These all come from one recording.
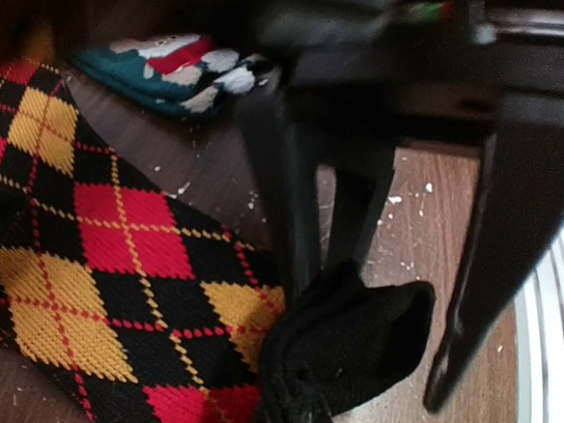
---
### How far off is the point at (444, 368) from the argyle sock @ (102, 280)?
9.7 centimeters.

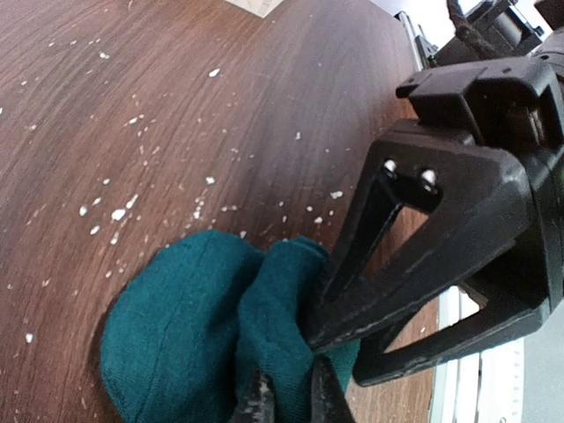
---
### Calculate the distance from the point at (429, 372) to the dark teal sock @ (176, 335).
14.1 centimeters.

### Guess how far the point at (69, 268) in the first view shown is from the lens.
9.3 centimeters.

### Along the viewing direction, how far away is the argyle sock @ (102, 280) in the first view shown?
9.5 centimeters.

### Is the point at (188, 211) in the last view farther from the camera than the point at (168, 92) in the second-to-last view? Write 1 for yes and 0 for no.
0

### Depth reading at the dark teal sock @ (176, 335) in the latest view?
9.1 centimeters.

